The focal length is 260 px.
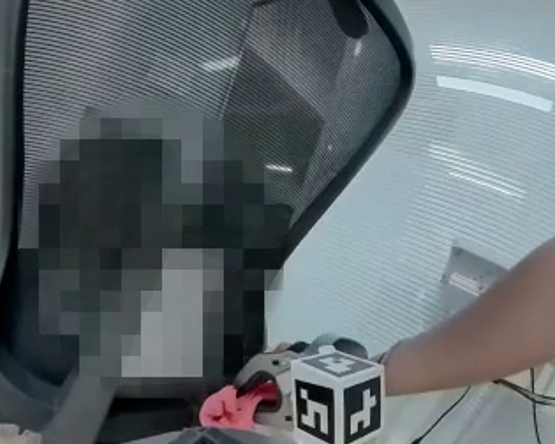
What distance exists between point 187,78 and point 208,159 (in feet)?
0.309

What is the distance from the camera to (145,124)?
0.257 meters

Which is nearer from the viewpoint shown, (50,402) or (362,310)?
(50,402)

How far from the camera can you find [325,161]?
1.330 feet

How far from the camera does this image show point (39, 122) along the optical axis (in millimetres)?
188

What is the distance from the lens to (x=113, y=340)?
0.204 meters

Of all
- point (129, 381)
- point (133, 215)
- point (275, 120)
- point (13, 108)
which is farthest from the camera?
point (275, 120)

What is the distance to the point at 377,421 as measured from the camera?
0.203 metres

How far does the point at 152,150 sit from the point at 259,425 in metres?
0.356

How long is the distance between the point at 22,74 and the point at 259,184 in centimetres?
29.3

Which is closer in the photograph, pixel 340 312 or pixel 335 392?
pixel 335 392

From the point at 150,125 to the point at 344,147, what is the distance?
0.880 feet

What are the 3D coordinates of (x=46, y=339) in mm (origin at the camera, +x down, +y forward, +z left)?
(130, 215, 271)

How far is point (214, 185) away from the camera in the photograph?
1.093 ft

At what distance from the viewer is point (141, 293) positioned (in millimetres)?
222

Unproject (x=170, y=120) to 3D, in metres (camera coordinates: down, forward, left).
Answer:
(-0.113, 0.271, 0.107)

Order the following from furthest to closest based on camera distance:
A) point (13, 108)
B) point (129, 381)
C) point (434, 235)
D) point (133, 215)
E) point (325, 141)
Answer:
point (434, 235), point (325, 141), point (133, 215), point (129, 381), point (13, 108)

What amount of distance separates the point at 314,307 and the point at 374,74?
3.515 feet

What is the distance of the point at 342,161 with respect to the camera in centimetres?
42.2

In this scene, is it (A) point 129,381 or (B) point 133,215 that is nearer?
(A) point 129,381

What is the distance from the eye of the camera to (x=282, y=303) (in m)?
1.351

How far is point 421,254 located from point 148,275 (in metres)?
1.113

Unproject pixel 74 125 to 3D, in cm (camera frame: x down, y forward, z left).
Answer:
(-10.7, 21.2, 18.6)
